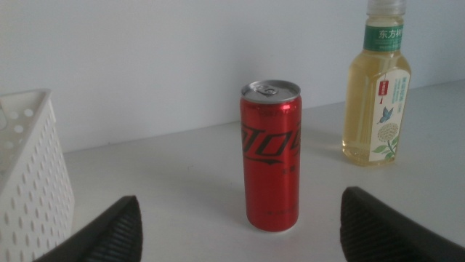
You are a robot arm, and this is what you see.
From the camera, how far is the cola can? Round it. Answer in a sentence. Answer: The camera is 30 cm from the cola can.
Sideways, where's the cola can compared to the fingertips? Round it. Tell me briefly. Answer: Should be 3 cm to the right.
